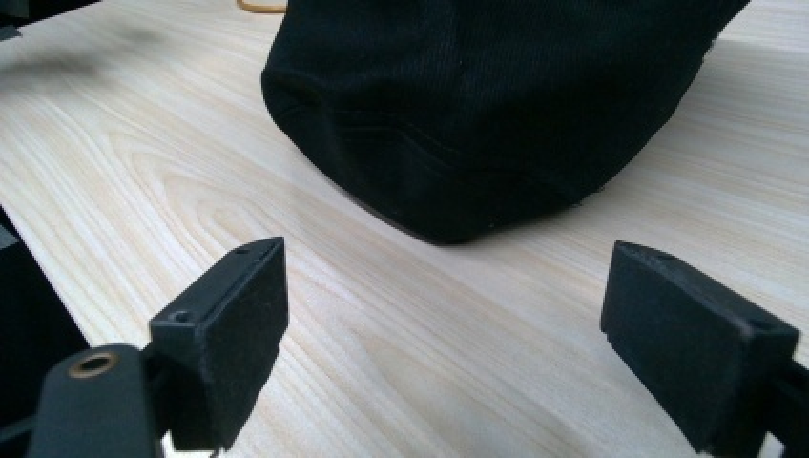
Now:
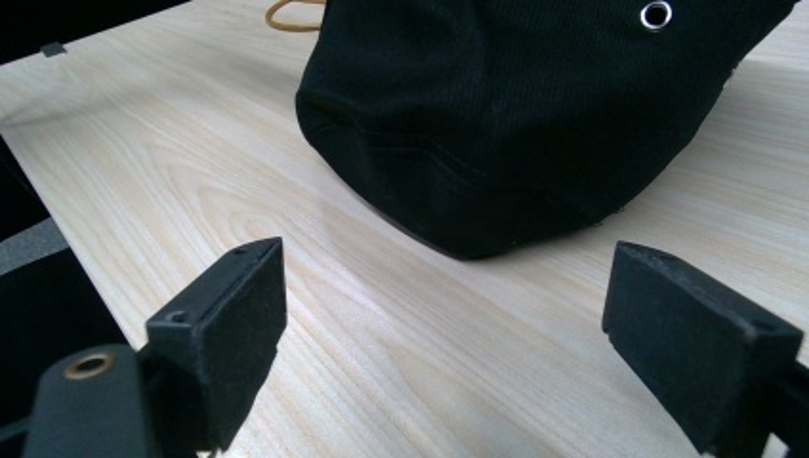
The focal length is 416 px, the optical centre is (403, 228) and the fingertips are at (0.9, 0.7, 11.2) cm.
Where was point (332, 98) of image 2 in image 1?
[298, 76]
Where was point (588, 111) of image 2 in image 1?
[565, 84]
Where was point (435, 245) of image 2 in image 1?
[410, 229]
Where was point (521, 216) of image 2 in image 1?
[498, 198]
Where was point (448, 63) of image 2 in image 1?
[418, 35]
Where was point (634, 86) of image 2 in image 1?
[612, 58]
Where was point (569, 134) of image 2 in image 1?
[545, 109]
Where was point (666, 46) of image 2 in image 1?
[646, 13]
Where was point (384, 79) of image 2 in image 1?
[351, 54]
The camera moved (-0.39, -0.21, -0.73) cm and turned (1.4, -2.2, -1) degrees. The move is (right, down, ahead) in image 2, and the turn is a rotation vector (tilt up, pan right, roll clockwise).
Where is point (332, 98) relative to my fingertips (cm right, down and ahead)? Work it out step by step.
Match in image 1: (298, 76)
Lens distortion: small
Corrected for the turn = (298, 76) rotated by (-1.4, 2.2, 1) degrees = (318, 87)
Parallax in x = 318 − 332 = -14 px
Pixels from centre = 318 − 403 = -85 px
Depth = (focal length × move right − pixels from centre × move ahead) / parallax = (416 × (-0.39) − (-85) × (-0.73)) / (-14) = (-162.24 − 62.05) / (-14) = -224.29 / (-14) = 16.0 cm
Right of the camera = (x − centre x) × depth / focal length = (332 − 403) × 16.0 / 416 = -2.7 cm
Down from the camera = (y − centre y) × depth / focal length = (98 − 228) × 16.0 / 416 = -5.0 cm
Offset = (right, down, depth) − fingertips = (-2.7, -5.0, 16.0) − (0.9, 0.7, 11.2) = (-3.6, -5.7, 4.8) cm
Would the fingertips close on that exact spot? no
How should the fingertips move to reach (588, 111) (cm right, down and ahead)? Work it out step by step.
Match in image 1: (565, 84)
Lens distortion: small
Corrected for the turn = (565, 84) rotated by (-1.4, 2.2, 1) degrees = (585, 96)
Parallax in y = 96 − 111 = -15 px
Pixels from centre = 96 − 228 = -132 px
Depth = (focal length × move down − pixels from centre × move ahead) / parallax = (416 × (-0.21) − (-132) × (-0.73)) / (-15) = (-87.36 − 96.36) / (-15) = -183.72 / (-15) = 12.2 cm
Right of the camera = (x − centre x) × depth / focal length = (588 − 403) × 12.2 / 416 = 5.4 cm
Down from the camera = (y − centre y) × depth / focal length = (111 − 228) × 12.2 / 416 = -3.4 cm
Offset = (right, down, depth) − fingertips = (5.4, -3.4, 12.2) − (0.9, 0.7, 11.2) = (4.5, -4.1, 1.0) cm
Would the fingertips close on that exact spot? no
